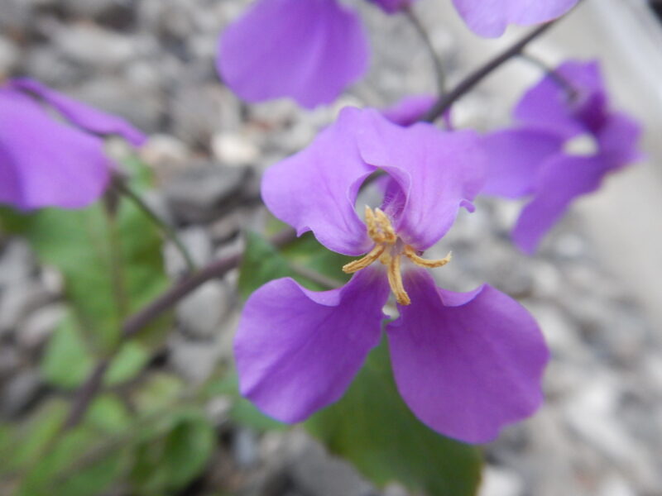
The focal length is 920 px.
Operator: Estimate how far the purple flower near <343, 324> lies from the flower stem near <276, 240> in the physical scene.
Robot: ~25 millimeters.
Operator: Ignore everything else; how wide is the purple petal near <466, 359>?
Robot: ~13 millimeters.
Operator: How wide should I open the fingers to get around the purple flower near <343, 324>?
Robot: ~29 millimeters.
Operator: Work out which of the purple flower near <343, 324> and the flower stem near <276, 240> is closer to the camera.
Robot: The purple flower.
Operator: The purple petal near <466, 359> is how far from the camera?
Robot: ~83 millimeters.
